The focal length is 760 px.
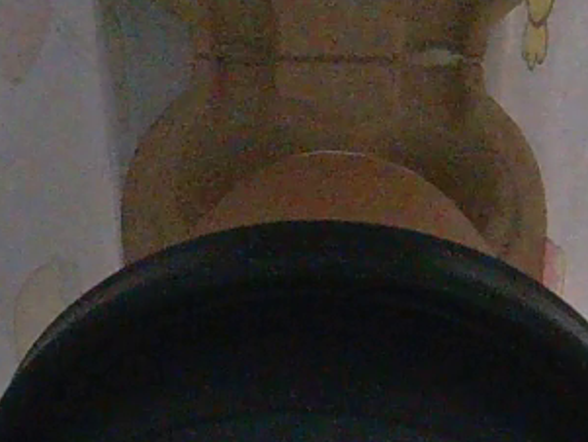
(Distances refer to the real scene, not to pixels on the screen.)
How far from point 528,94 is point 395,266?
15.8cm

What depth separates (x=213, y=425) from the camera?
0.067 meters

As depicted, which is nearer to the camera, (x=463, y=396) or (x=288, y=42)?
(x=463, y=396)

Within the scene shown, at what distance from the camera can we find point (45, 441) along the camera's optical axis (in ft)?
0.267

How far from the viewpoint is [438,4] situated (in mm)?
190

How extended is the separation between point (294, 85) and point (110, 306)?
0.121m

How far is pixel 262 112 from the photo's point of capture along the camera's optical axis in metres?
0.192

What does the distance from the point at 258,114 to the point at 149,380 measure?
125mm

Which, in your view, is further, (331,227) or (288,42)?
(288,42)

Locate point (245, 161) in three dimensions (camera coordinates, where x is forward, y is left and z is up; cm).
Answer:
(19.1, 1.2, 1.4)

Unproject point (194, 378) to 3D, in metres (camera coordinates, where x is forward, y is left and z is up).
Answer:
(0.073, 0.010, -0.015)

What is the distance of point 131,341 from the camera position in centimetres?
8.0

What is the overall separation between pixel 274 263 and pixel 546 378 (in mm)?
32

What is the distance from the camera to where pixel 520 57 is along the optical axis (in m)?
0.223

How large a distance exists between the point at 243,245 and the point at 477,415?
0.029m

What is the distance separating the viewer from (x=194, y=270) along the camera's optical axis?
0.079 m

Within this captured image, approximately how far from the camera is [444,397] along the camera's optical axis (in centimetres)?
7.1

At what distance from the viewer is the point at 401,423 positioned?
0.066 meters

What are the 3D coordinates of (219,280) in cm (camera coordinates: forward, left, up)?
(7.8, 0.8, -0.6)

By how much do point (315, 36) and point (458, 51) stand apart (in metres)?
0.037
